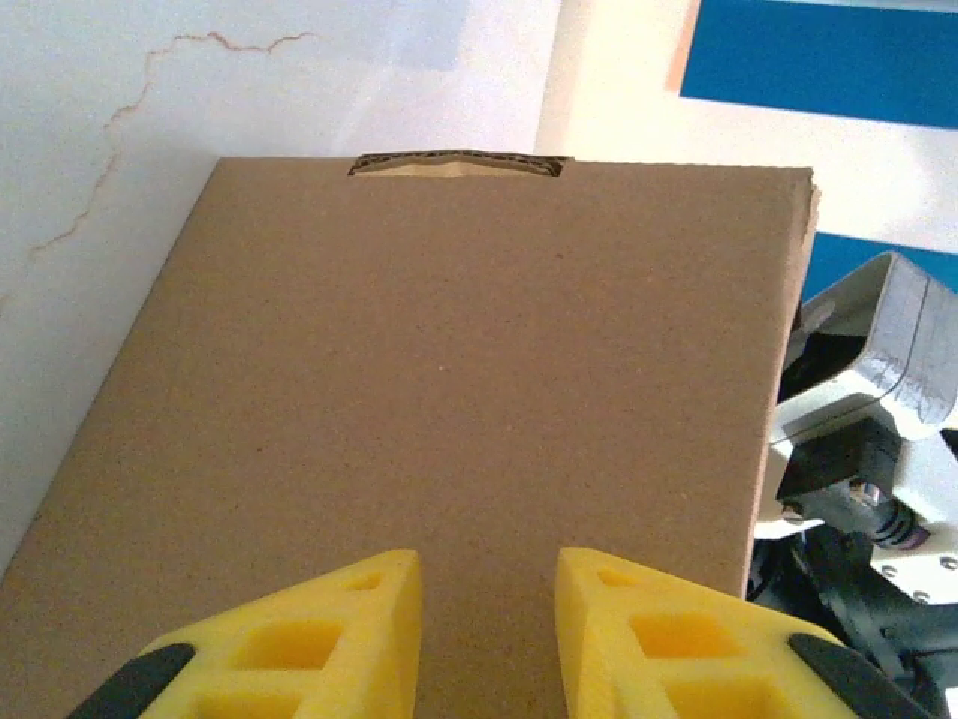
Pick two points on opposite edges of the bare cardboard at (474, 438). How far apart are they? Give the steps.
Actual span ≈ 16.4 cm
Edges: (75, 438), (764, 438)
Span in pixels = 764 - 75 = 689 px
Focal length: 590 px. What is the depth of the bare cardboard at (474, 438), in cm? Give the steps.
Distance from the camera = focal length * actual span / span in pixels = 590 * 16.4 / 689 = 14.0 cm
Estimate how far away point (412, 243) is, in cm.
15.1
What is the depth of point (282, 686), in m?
0.06
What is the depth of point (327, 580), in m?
0.08
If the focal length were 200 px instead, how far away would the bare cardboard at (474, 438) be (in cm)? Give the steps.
Distance from the camera = focal length * actual span / span in pixels = 200 * 16.4 / 689 = 4.8 cm
